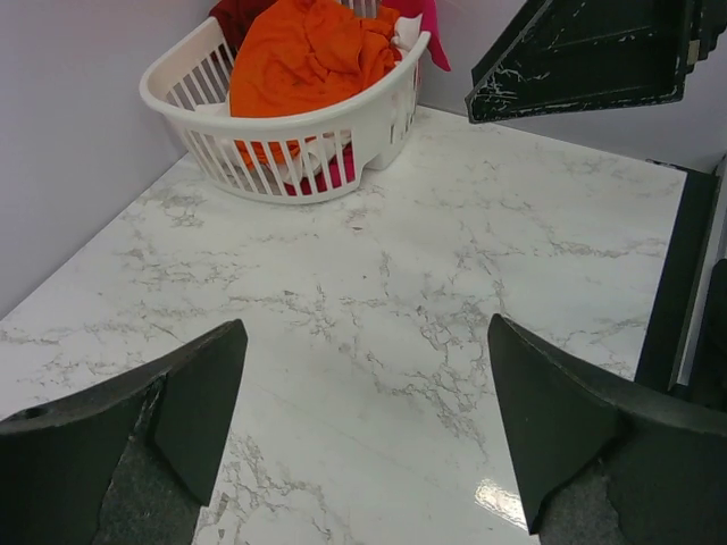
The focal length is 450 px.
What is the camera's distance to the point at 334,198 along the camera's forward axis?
0.617 meters

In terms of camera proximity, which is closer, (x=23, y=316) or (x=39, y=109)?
(x=39, y=109)

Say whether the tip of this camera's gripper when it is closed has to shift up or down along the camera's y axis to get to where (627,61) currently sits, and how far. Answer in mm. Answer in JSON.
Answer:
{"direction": "up", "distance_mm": 101}

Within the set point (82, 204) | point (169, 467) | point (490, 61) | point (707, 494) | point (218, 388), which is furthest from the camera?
point (82, 204)

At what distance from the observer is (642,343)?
46.4cm

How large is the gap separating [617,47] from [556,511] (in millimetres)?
167

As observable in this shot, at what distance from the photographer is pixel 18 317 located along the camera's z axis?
0.567 meters

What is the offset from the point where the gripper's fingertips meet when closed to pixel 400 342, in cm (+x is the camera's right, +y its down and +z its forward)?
(3.5, 5.7, 34.3)

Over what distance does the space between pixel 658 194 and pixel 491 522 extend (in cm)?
46.2

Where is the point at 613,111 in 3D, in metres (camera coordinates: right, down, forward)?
(0.354, -0.236, 0.640)

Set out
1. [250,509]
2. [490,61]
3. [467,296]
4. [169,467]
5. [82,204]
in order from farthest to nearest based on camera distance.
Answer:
[82,204] → [467,296] → [250,509] → [490,61] → [169,467]

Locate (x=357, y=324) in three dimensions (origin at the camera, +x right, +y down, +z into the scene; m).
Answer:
(-0.015, 0.057, 0.511)

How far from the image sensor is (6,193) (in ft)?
1.714

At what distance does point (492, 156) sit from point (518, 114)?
48.2 cm

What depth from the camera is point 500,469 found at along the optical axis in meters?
0.407

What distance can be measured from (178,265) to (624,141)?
667mm

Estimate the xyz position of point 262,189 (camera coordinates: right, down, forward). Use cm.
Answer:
(-14.7, -11.8, 61.3)

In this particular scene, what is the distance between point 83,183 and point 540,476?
2.218 ft

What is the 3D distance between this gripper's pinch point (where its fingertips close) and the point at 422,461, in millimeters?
317

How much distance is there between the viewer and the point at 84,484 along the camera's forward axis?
0.215 ft

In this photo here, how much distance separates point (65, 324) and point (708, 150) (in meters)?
0.893

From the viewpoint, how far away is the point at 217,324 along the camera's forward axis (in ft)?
1.740

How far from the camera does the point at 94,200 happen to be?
0.620m

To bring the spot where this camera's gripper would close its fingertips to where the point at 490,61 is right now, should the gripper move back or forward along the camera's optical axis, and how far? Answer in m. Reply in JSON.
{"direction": "forward", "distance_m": 0.040}

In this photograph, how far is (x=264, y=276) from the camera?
0.565 meters

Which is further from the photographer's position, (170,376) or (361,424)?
(361,424)

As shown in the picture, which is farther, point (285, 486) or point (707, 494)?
point (285, 486)
